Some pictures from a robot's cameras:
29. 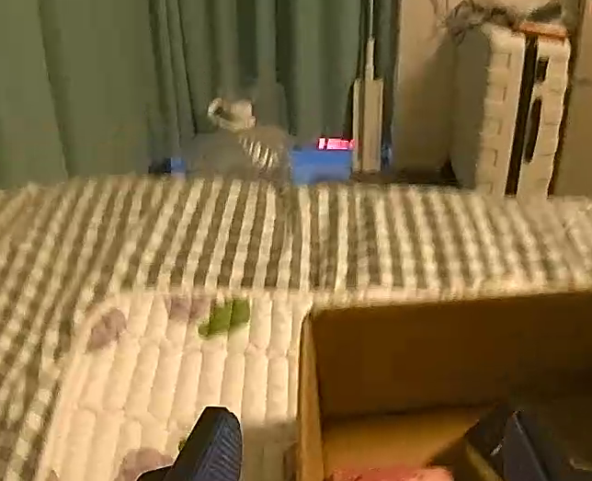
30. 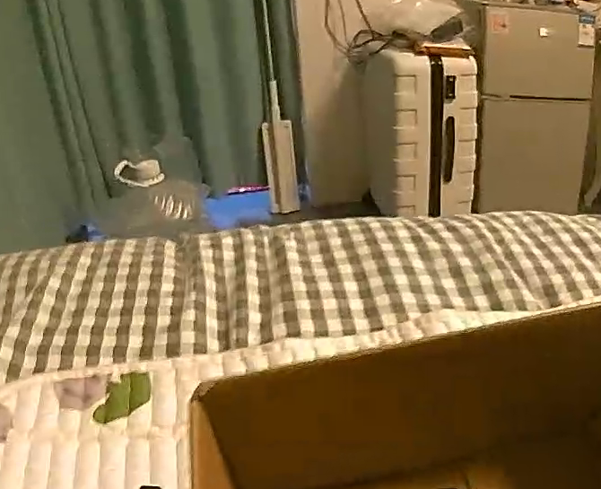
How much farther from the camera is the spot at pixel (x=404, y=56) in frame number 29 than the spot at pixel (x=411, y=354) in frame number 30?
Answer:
6.0 ft
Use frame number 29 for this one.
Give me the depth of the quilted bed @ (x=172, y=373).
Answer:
around 1.2 ft
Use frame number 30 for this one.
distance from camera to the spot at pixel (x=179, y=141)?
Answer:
around 6.4 ft
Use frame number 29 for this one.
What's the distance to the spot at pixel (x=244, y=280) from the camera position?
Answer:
around 1.5 ft
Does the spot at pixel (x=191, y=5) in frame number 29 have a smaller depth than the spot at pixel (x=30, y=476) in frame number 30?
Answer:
no
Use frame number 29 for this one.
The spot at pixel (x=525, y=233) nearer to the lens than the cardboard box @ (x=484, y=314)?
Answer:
no
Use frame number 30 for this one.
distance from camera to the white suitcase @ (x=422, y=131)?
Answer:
around 5.4 ft
